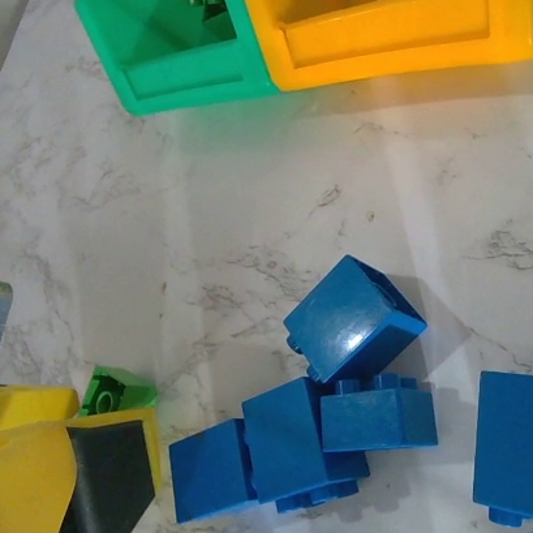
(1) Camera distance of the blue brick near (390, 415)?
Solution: ~0.169 meters
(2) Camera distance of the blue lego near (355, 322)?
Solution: ~0.187 meters
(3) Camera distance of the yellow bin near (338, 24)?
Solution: ~0.213 meters
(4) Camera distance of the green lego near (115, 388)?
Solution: ~0.265 meters
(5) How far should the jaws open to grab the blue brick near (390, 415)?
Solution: ~0.025 meters
